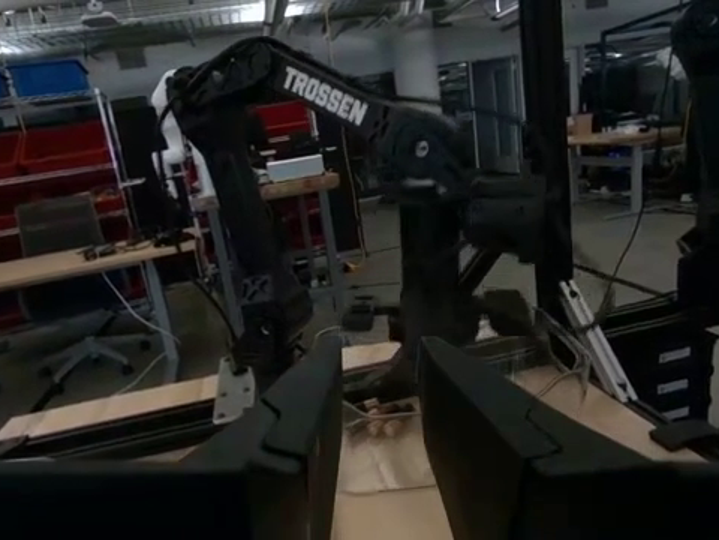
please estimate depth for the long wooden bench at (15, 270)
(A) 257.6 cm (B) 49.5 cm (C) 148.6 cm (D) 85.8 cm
(A)
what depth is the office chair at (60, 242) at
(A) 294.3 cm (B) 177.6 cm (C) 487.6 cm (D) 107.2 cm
(A)
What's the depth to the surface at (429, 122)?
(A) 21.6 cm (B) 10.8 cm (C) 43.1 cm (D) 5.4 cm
(C)
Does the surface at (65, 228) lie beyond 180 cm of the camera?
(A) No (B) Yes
(B)
